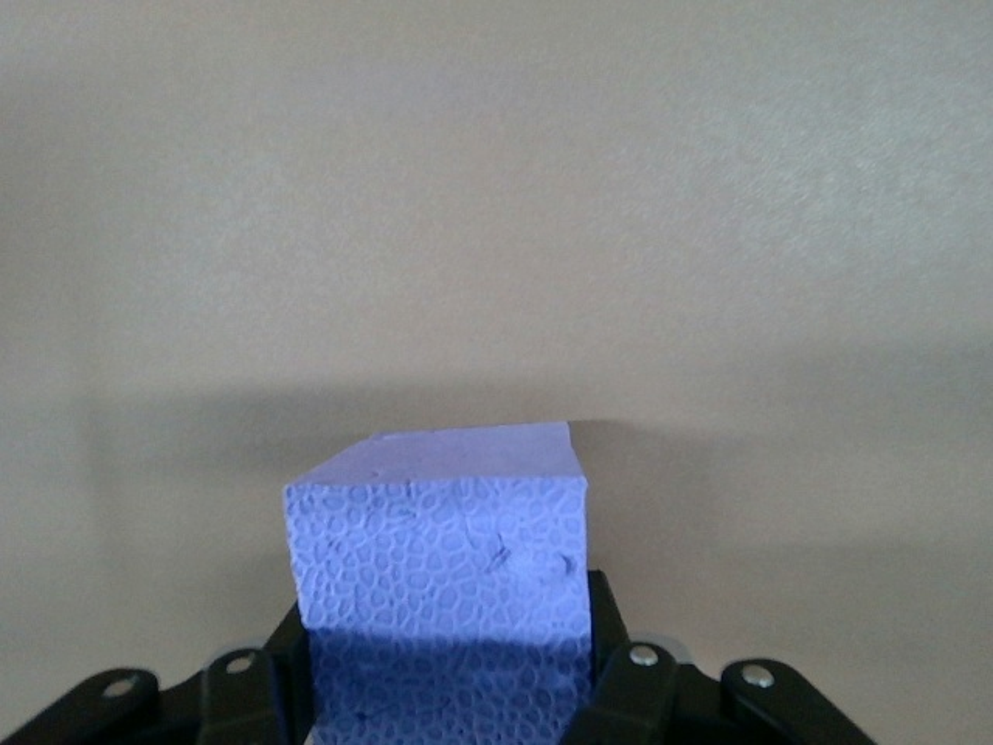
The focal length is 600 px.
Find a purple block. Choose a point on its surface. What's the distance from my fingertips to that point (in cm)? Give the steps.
Where the fingertips would meet: pixel (460, 593), depth ≈ 16.4 cm
Purple block: pixel (439, 542), depth ≈ 11.6 cm
Ahead = object depth - fingertip depth = 11.6 - 16.4 = -4.8 cm
Right of the fingertips ≈ -0.1 cm
Down from the fingertips ≈ -2.8 cm
Straight-line distance = sqrt(ahead^2 + right^2 + down^2) = sqrt((-4.8)^2 + (-0.1)^2 + (-2.8)^2) = 5.6 cm
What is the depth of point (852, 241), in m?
0.18
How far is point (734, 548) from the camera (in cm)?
19.2
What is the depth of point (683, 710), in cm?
10.4
